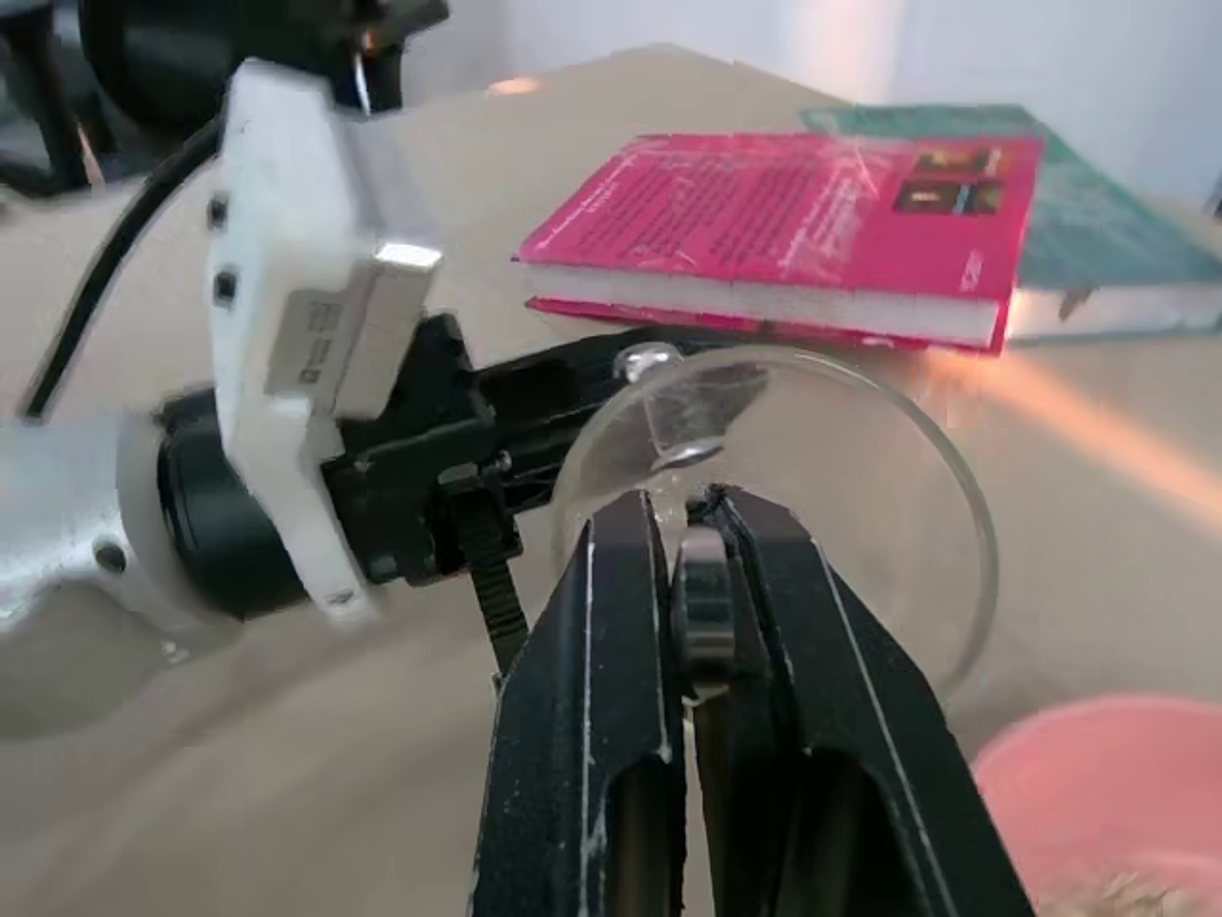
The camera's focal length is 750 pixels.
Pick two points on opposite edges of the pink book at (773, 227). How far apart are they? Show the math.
Physical size ≈ 23.2 cm
Edge pixels: (557, 213), (1020, 245)
Size in pixels = √((1020 − 557)² + (245 − 213)²) = 464 px
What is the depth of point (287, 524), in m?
0.15
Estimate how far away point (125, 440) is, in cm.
15.9
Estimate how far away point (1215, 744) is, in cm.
18.7
